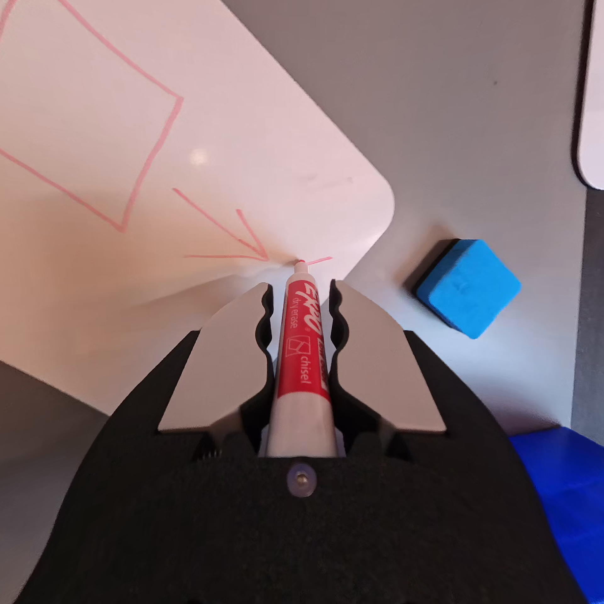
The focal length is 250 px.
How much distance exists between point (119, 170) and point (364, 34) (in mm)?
151

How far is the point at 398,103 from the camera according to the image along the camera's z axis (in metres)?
0.15

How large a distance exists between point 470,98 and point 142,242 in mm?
213

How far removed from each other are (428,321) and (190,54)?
21.2 cm

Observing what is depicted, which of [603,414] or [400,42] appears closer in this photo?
[400,42]

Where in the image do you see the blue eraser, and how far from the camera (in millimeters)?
(467, 287), 160 millimeters

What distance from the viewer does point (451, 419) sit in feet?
0.21

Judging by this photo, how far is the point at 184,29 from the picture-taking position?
12.6 centimetres

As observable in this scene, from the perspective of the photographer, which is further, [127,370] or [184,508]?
[127,370]

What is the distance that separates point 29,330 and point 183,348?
0.14 meters

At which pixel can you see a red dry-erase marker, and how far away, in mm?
(302, 343), 86 mm

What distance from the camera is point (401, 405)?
68 mm

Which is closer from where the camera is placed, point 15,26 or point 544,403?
point 15,26

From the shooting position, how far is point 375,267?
170 millimetres

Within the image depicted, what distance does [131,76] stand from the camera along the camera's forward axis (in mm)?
127

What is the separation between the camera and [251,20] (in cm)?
12.9

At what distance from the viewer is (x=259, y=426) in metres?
0.07

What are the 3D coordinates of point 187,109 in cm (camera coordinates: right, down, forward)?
(-6.1, -10.1, 13.4)

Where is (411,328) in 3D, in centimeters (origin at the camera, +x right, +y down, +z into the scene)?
(8.0, 1.9, 18.5)
